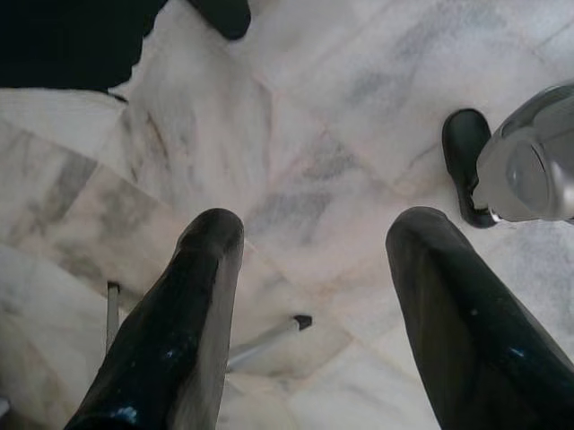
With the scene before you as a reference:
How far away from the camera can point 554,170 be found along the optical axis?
0.25 m

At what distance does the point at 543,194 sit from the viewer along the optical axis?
26.4 centimetres

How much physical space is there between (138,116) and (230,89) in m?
0.20

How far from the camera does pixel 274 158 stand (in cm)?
64.4

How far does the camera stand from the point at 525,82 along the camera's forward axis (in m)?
0.53

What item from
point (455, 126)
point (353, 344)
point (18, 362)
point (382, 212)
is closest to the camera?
point (455, 126)

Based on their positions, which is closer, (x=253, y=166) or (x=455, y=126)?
(x=455, y=126)

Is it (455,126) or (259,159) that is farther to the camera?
(259,159)

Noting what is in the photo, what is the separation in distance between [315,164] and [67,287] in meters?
0.68

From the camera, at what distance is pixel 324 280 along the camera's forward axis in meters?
0.70

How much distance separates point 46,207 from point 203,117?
17.92 inches

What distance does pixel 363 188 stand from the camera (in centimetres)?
62.7

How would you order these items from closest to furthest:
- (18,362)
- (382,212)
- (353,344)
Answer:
(382,212) < (353,344) < (18,362)

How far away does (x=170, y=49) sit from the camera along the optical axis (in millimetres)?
622

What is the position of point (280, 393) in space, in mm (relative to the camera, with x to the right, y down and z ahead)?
(-19, 400, 815)

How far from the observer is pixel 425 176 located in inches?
23.49

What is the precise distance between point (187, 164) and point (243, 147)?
0.12 meters

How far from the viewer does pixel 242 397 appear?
33.28 inches

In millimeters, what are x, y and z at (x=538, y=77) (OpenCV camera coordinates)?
(363, -204, 521)

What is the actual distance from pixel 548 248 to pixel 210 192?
0.59 m

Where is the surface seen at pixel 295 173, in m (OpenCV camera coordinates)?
(0.012, -0.078, 0.645)

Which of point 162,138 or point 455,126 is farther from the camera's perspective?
point 162,138

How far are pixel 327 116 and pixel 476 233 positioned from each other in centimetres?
32.0
